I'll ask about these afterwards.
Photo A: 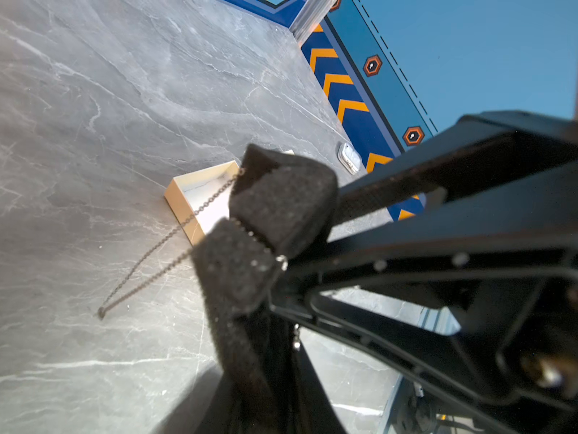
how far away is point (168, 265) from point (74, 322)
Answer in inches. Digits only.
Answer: 3.0
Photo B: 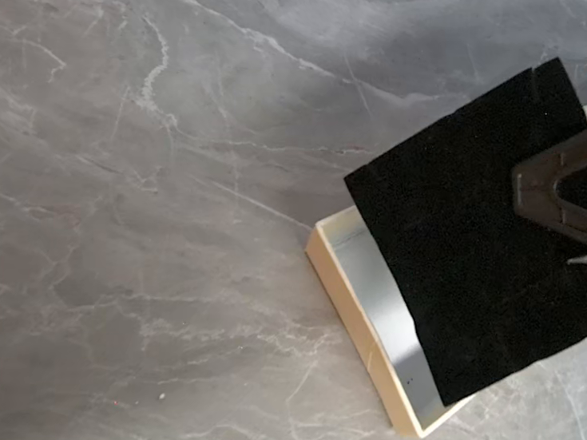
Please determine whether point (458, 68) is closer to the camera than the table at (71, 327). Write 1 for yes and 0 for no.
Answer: 0
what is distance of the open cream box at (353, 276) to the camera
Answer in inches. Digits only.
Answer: 8.2
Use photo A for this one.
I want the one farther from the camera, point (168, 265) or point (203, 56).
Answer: point (203, 56)
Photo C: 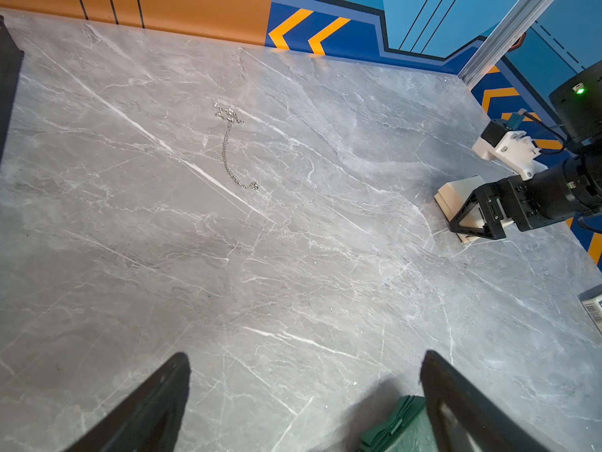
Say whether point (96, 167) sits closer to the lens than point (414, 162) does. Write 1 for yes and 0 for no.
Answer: 1
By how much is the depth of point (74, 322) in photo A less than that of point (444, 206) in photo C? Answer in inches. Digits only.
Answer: 9.2
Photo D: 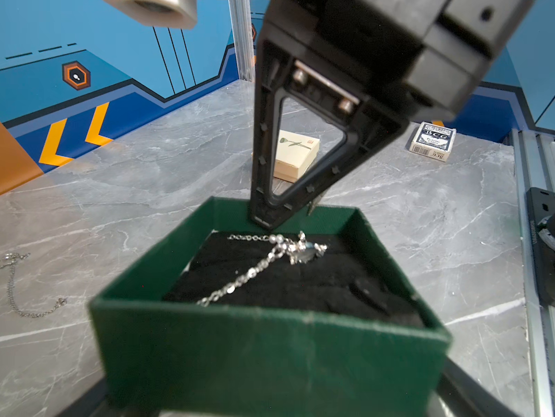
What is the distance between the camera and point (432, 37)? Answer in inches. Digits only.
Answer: 2.3
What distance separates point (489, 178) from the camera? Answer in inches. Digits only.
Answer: 14.9
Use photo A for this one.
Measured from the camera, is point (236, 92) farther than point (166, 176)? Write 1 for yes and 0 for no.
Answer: 1
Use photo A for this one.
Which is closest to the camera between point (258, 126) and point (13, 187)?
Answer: point (13, 187)
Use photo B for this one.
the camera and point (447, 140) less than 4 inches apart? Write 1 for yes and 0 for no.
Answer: 0
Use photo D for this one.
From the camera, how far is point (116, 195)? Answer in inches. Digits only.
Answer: 15.3
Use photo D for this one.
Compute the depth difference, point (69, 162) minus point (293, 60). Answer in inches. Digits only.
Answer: 14.9
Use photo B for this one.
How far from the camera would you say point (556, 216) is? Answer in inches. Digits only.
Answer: 5.8
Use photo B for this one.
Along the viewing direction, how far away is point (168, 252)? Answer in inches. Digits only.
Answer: 9.3
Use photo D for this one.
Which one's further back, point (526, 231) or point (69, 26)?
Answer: point (69, 26)
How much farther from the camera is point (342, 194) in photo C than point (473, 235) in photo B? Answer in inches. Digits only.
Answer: 7.7
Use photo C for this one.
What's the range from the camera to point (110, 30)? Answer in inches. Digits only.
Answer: 14.4
